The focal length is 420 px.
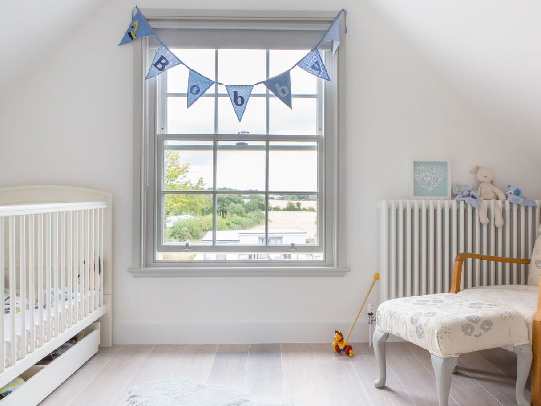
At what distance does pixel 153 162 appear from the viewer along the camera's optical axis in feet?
8.45

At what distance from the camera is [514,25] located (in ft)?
5.64

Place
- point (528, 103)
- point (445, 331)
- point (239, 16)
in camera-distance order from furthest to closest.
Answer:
point (239, 16)
point (528, 103)
point (445, 331)

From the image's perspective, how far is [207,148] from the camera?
2.63 meters

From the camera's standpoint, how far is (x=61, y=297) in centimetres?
203

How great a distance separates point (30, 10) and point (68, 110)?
0.58 m

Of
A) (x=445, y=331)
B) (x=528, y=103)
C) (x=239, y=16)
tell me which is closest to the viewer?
(x=445, y=331)

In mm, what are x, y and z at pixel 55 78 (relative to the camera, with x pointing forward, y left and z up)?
(2524, 1269, 737)

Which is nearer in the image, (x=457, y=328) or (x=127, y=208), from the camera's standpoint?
(x=457, y=328)

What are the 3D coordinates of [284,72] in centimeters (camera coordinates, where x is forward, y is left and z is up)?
(242, -9, 76)

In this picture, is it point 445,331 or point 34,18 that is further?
point 34,18

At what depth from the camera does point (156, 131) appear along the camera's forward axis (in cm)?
258

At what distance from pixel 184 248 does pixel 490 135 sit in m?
2.03

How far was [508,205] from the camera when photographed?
245 cm

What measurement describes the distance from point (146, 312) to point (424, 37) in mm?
2297

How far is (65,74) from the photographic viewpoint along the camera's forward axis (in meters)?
2.52

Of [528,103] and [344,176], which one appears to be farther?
[344,176]

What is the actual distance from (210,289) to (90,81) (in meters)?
1.43

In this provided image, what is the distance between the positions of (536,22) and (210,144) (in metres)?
1.80

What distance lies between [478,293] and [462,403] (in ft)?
1.75

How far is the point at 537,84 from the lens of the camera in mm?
1924

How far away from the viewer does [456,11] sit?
1.95 m

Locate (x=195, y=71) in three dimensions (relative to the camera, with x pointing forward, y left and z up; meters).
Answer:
(2.47, 0.44, 0.78)
